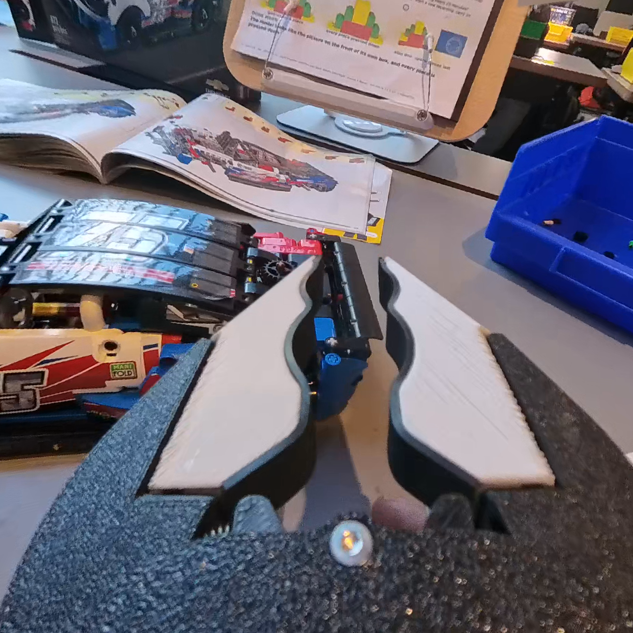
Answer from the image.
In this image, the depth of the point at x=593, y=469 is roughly six centimetres.
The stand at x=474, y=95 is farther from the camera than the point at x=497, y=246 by eight centimetres.
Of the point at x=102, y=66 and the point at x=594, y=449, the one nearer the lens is the point at x=594, y=449.
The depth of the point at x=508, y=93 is one hundred fifty-one centimetres.
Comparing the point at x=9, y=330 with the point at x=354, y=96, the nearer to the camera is the point at x=9, y=330.
